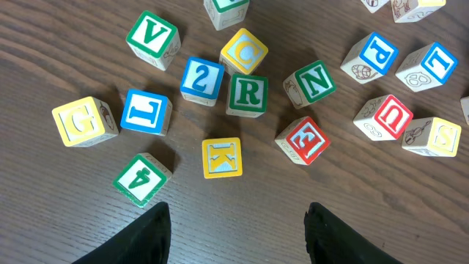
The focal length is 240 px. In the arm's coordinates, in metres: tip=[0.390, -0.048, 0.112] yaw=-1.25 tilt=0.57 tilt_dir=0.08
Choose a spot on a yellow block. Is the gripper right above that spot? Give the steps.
Yellow block: pixel (222, 149)
Going straight down, the gripper lands at: (214, 182)
Offset right in the picture ~ 0.003 m
Offset up in the picture ~ 0.029 m
Picture right, in the arm's axes = (cos(yaw), sin(yaw)) = (cos(-1.25), sin(-1.25)) = (0.315, -0.949)
Picture up, in the arm's axes = (-sin(yaw), cos(yaw)) = (0.949, 0.315)
Move = offset right * picture right + offset up * picture up = 0.003 * (0.315, -0.949) + 0.029 * (0.949, 0.315) = (0.028, 0.006) m
Target = tip + move = (0.390, -0.048) + (0.028, 0.006) = (0.418, -0.042) m
Distance to move = sqrt(0.028**2 + 0.006**2) = 0.029 m
Lined up (within 0.02 m)? 0.029 >= 0.02, so no
